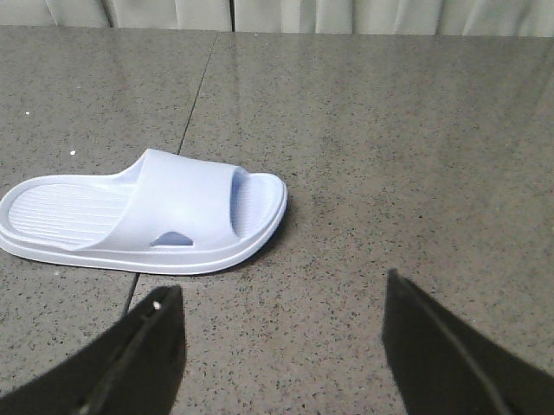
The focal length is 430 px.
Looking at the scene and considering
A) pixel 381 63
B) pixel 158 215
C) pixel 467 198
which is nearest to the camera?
pixel 158 215

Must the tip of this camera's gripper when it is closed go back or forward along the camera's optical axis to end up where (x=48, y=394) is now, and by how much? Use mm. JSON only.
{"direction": "back", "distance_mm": 49}

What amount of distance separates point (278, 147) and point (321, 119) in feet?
0.245

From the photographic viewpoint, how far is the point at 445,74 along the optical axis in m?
0.580

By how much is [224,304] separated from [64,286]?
0.407 ft

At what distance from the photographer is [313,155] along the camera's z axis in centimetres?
44.9

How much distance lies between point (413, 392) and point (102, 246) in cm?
27.5

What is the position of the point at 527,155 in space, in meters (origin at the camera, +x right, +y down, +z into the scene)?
(0.264, -0.044, 0.449)

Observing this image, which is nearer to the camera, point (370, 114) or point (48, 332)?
point (48, 332)

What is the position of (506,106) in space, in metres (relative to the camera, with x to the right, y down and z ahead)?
(0.280, -0.109, 0.519)

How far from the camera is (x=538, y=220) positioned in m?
0.379

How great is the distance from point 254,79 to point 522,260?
0.381 metres

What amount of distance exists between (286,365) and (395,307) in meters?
0.198

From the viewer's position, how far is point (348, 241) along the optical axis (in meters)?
0.361

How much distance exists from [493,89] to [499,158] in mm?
153

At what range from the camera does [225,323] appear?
0.305 meters

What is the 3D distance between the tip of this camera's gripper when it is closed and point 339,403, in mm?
181

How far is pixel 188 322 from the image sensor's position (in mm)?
306

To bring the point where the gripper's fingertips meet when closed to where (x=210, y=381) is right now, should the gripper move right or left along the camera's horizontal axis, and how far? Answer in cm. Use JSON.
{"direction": "left", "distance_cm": 4.4}

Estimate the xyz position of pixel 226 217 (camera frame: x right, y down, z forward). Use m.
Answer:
(-0.037, 0.016, 0.329)

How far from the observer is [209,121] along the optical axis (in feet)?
1.623

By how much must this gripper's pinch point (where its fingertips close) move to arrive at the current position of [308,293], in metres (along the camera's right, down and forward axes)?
(0.023, 0.041, 0.207)

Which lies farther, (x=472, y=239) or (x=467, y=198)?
(x=467, y=198)

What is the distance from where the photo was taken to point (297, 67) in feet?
1.948

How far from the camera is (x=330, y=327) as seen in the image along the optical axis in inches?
11.93

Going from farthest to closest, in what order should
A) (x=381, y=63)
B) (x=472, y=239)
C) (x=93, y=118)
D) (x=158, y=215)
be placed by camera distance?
(x=381, y=63), (x=93, y=118), (x=472, y=239), (x=158, y=215)

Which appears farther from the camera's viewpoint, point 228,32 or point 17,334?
point 228,32
